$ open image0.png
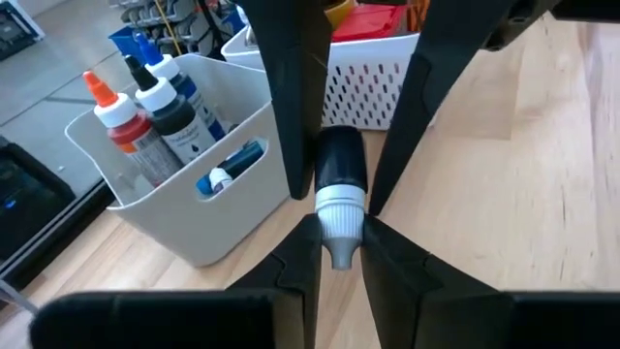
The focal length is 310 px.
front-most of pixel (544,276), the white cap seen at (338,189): The white cap seen at (338,189)
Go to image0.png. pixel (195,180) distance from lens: 184 millimeters
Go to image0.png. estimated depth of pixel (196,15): 2579 millimeters
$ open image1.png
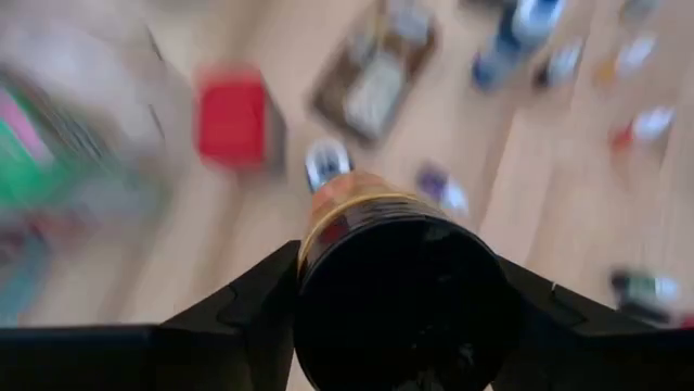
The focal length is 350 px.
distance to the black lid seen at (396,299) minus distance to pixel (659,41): -257 millimeters
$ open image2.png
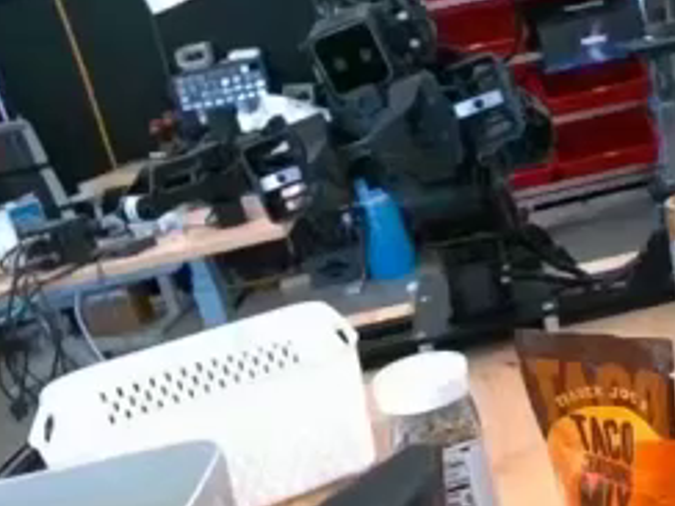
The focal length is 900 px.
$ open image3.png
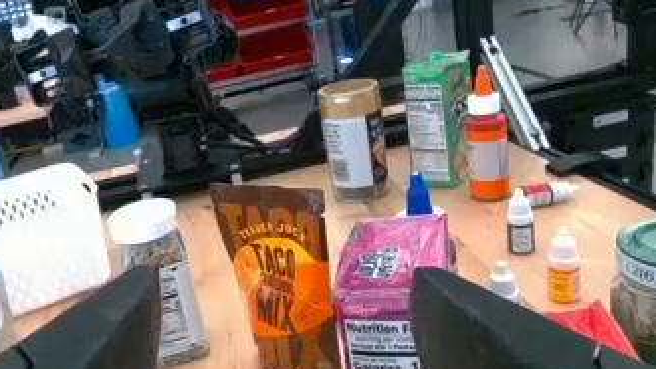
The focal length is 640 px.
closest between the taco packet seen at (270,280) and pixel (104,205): The taco packet seen at (270,280)
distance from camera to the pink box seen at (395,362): 256 millimeters
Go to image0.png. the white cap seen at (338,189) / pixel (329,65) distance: 157 millimeters
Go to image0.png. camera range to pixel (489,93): 267 millimeters
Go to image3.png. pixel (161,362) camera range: 421 millimeters
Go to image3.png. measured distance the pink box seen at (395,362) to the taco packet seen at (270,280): 144 millimeters
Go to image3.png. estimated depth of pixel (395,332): 252 millimeters
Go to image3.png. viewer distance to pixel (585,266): 483 millimeters
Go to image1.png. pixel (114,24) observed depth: 340 millimeters
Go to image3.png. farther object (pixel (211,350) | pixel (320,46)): Pixel (320,46)
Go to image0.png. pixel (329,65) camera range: 234 millimeters
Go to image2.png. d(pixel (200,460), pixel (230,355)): 218 millimeters
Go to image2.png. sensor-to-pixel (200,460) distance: 477 millimeters
